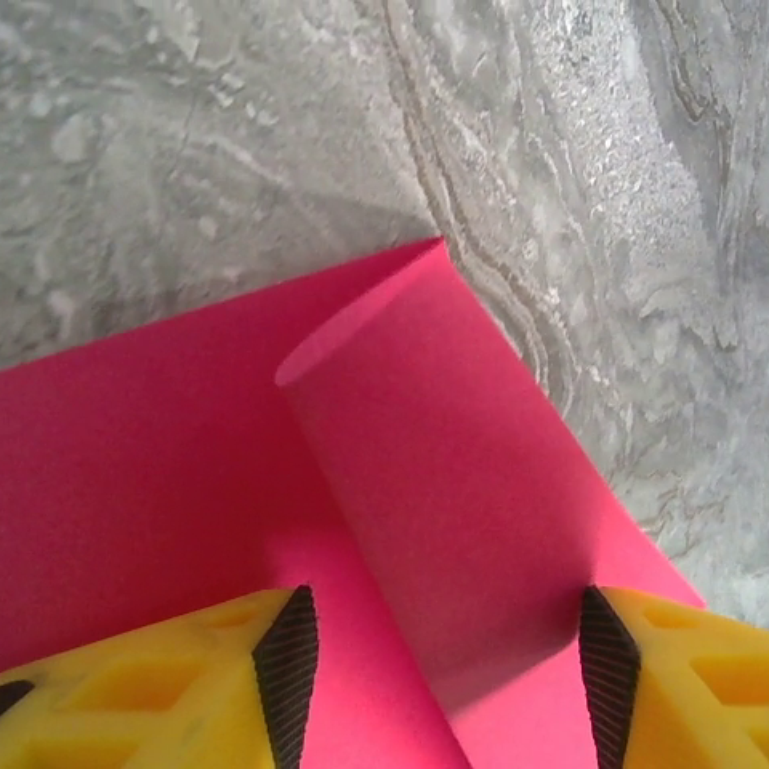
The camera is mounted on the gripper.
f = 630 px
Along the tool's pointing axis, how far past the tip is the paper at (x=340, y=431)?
17mm
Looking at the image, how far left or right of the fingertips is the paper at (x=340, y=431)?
17mm to the left
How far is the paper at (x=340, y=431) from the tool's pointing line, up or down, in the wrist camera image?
23mm up
